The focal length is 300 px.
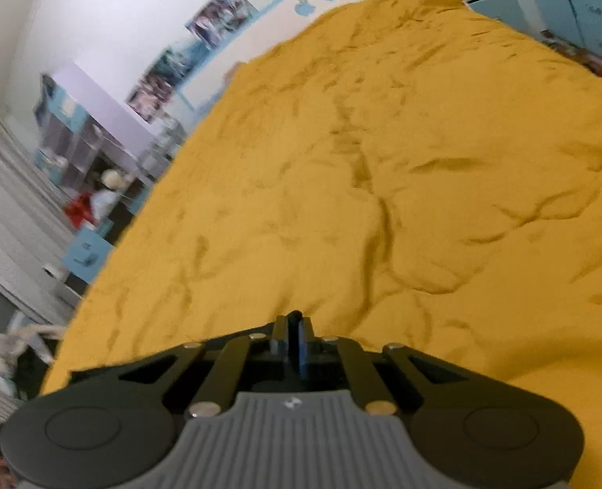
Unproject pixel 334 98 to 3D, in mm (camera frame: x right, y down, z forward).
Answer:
(73, -314, 594)

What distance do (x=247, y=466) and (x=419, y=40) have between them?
0.788 m

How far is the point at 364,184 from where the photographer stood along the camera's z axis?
0.310 meters

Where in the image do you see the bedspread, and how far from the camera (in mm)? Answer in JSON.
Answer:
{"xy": [378, 184], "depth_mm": 292}

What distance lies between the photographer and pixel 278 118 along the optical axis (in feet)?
2.669

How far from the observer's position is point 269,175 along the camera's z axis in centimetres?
52.4

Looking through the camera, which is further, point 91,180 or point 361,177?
point 91,180

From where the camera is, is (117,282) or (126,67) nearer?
(117,282)

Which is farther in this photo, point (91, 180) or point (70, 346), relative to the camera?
point (91, 180)

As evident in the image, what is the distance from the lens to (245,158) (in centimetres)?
74.6

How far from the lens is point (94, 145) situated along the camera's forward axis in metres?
2.022

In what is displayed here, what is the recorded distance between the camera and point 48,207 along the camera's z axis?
7.220 feet

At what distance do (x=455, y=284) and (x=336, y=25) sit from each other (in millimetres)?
1186

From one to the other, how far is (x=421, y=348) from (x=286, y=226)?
0.227 m

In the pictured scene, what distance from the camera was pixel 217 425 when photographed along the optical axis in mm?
50

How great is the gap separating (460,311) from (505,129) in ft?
0.584

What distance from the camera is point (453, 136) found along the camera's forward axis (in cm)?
25.6

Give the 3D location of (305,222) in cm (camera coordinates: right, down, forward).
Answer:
(0.5, -2.4, 32.9)
